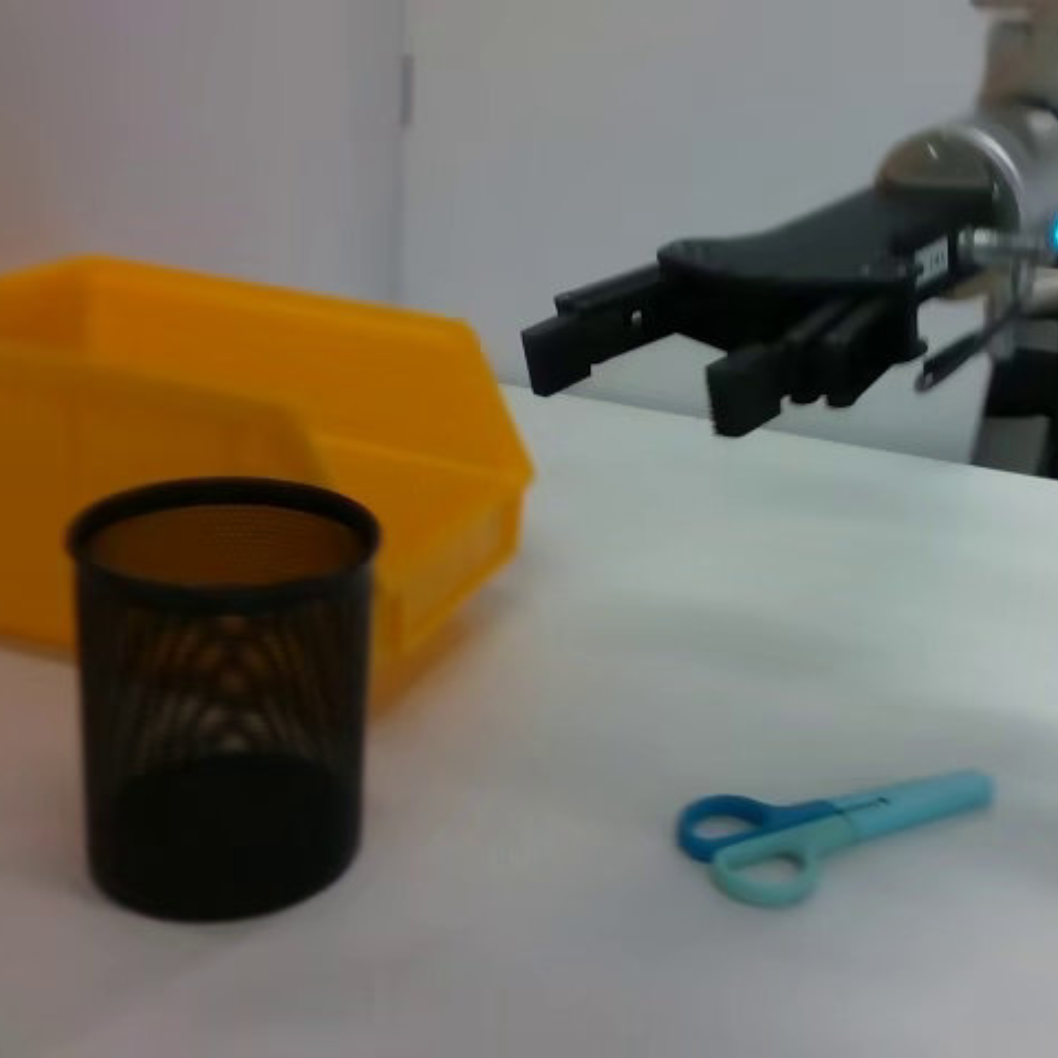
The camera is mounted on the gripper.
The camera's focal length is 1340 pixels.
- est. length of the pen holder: 5.1 inches
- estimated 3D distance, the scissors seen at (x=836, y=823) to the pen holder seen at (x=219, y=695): 7.8 inches
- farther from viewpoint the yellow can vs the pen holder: The yellow can
